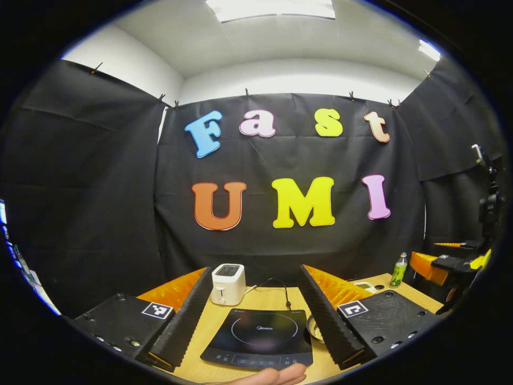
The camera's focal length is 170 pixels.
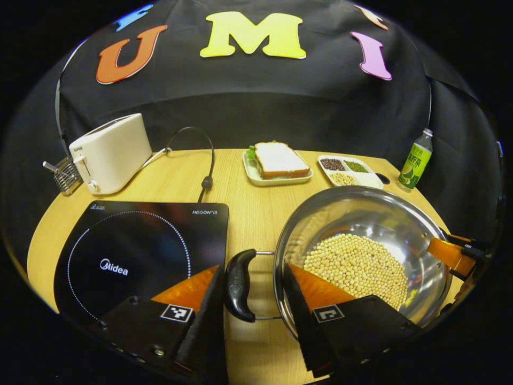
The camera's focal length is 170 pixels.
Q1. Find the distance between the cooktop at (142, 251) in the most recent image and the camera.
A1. 14.9 centimetres

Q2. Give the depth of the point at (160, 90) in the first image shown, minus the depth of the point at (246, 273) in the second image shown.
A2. 134.4 centimetres

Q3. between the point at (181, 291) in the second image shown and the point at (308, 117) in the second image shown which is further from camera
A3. The point at (308, 117) in the second image shown

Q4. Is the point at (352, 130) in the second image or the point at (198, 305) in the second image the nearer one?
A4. The point at (198, 305) in the second image

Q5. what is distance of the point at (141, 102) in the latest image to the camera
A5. 40.6 centimetres

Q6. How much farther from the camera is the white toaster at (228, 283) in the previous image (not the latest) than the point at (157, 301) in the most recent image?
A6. 47.4 centimetres

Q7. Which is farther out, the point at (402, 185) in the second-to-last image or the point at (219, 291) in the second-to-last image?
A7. The point at (402, 185) in the second-to-last image

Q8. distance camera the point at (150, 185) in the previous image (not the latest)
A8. 89.2 centimetres

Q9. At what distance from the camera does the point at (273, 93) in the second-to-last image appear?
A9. 109.8 centimetres

